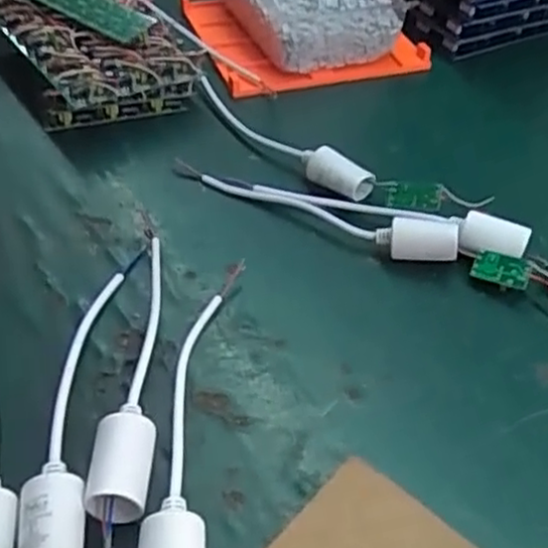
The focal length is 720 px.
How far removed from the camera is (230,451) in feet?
1.219

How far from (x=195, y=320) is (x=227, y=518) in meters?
0.120

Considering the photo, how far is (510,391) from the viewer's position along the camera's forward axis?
15.94 inches

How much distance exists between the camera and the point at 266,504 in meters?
0.352

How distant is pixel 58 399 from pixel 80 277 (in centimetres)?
8.2

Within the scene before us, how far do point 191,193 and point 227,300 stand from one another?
0.112 m

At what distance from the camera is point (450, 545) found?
1.090 ft

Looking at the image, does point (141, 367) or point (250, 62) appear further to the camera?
point (250, 62)

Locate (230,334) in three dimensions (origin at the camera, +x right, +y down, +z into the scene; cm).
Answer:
(-2.5, 3.5, 42.1)

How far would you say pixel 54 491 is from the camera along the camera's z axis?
0.323 m

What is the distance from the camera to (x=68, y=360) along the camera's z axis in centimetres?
40.2

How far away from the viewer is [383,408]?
0.393 metres

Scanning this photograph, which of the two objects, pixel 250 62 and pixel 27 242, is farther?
pixel 250 62

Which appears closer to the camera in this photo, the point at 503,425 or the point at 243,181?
the point at 503,425

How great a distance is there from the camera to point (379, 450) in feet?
1.232

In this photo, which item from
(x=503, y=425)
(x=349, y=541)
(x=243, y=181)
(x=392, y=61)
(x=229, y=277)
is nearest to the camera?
(x=349, y=541)

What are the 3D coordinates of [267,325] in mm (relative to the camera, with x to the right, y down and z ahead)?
(-4, 30, 426)

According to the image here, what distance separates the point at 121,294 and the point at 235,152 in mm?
158

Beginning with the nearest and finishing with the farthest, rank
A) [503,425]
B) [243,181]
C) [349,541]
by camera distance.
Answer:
[349,541] → [503,425] → [243,181]

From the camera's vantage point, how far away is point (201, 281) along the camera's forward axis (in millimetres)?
449

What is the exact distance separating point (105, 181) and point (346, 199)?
176 millimetres

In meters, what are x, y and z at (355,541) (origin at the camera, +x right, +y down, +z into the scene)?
(0.038, 0.122, 0.333)

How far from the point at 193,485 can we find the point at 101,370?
8.6 cm
